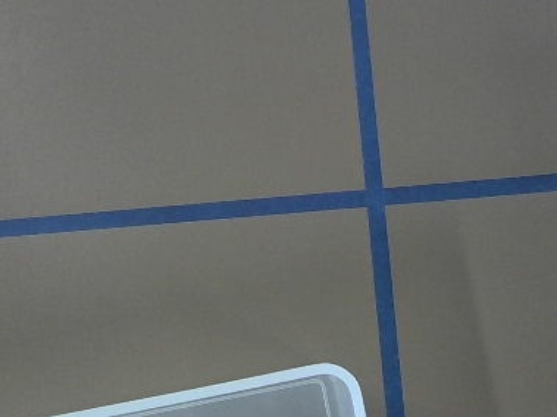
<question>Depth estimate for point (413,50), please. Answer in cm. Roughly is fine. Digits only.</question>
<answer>40</answer>
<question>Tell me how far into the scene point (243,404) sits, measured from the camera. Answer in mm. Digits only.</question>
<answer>373</answer>
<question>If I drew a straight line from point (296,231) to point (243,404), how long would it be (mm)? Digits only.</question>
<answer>100</answer>
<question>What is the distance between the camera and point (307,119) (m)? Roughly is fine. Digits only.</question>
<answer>0.39</answer>
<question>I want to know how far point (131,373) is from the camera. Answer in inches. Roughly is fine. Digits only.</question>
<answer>15</answer>
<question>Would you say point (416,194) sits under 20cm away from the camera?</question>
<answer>no</answer>
